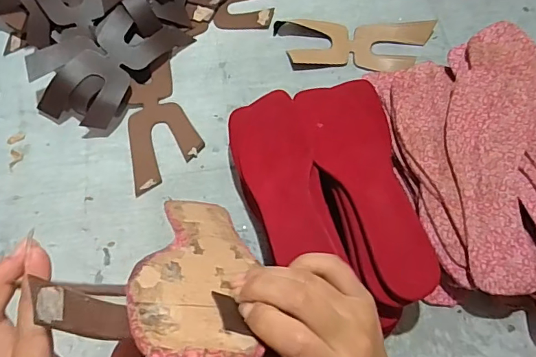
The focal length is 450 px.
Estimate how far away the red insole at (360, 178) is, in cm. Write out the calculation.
Opposite edges: (331, 87), (409, 303)
Actual span ~ 23.6 cm
Span in pixels = sqrt((409 - 331)**2 + (303 - 87)**2) = 230 px
Depth = focal length * actual span / span in pixels = 450 * 23.6 / 230 = 46.2 cm
